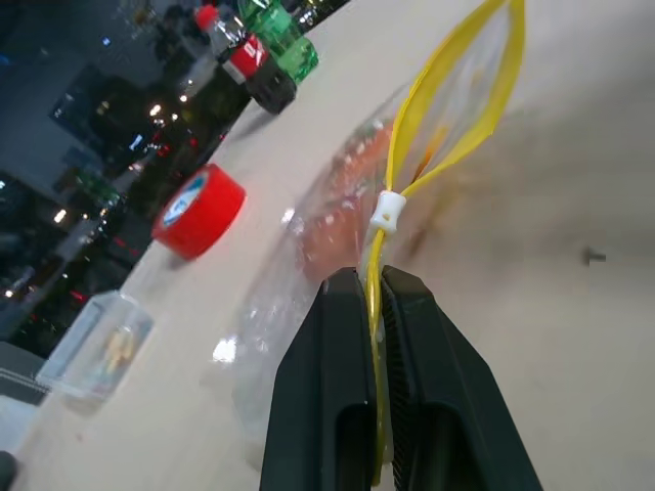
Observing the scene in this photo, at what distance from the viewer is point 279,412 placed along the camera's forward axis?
0.062 m

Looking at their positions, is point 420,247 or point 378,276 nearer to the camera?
point 378,276

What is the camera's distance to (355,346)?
68 mm

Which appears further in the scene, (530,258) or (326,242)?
(326,242)

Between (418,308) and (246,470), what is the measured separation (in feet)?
0.508

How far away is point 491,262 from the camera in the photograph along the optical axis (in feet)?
0.535

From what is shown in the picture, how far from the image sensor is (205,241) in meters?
0.424

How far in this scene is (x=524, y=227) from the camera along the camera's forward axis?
0.530 feet

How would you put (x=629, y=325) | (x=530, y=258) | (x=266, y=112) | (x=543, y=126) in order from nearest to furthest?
(x=629, y=325) → (x=530, y=258) → (x=543, y=126) → (x=266, y=112)

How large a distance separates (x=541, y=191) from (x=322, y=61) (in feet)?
1.535

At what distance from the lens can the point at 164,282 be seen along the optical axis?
458 mm

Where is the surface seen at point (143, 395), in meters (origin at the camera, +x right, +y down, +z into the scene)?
(-0.146, 0.116, 0.319)

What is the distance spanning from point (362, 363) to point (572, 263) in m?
0.108

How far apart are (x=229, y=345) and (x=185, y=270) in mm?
194

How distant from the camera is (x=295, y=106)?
1.689 feet

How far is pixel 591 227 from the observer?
0.465 ft

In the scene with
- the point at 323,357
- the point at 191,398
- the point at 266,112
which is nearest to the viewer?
the point at 323,357

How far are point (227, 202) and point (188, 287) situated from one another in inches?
3.85

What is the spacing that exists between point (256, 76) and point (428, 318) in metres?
0.503

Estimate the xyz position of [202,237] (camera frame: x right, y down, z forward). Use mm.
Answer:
(-131, -12, 421)

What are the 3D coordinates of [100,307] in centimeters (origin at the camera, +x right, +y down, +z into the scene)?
(-25.4, 6.4, 44.9)

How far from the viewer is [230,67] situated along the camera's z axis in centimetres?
49.7

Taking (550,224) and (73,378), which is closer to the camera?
(550,224)
